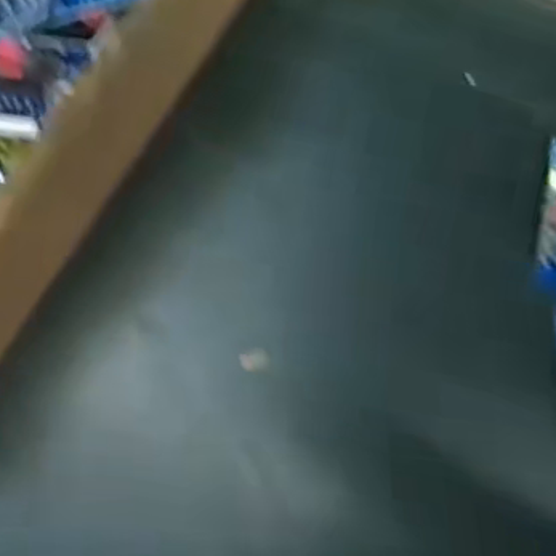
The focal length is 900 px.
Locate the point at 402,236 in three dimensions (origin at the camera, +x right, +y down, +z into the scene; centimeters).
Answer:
(2.7, -0.9, 19.5)

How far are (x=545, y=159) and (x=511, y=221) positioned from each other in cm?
1.4

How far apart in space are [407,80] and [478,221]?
0.120ft

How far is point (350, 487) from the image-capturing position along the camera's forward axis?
20.3cm

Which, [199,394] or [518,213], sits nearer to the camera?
[518,213]

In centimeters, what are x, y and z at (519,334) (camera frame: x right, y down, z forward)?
(4.6, 1.1, 17.5)

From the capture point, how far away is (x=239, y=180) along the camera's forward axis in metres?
0.213

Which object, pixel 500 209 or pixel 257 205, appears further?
pixel 257 205

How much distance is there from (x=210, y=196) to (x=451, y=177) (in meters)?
0.059

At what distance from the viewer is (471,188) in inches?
7.19

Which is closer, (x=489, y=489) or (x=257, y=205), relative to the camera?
(x=489, y=489)

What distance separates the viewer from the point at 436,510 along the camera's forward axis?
18.9cm

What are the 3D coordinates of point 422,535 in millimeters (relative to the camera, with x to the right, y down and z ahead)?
(30, 52, 192)

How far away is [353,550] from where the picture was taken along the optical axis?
204 mm

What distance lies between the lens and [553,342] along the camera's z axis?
0.168m

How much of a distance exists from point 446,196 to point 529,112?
24mm

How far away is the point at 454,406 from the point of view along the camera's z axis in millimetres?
187

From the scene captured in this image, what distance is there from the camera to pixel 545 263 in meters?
0.170

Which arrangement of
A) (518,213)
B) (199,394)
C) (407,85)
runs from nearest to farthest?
(518,213) < (407,85) < (199,394)

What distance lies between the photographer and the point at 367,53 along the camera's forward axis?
20.1 cm

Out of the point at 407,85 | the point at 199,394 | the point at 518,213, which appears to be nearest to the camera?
the point at 518,213

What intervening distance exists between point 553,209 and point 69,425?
4.96 inches

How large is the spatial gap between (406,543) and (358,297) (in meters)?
0.052
